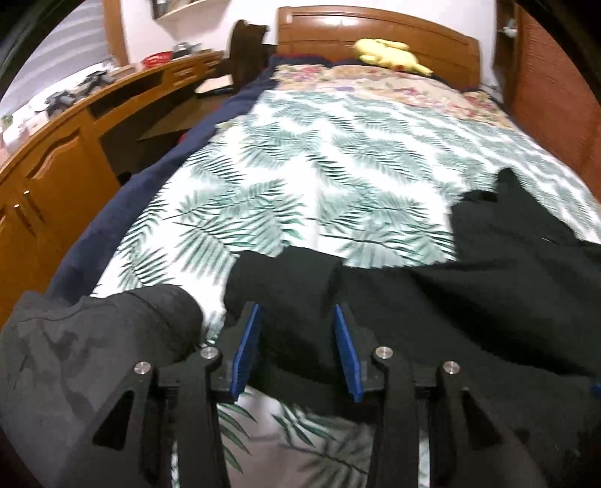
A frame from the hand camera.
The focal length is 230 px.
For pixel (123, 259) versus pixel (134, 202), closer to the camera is pixel (123, 259).
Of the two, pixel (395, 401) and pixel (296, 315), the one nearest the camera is pixel (395, 401).
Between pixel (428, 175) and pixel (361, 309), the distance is twenty-eight centimetres.
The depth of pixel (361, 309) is fourteen centimetres.
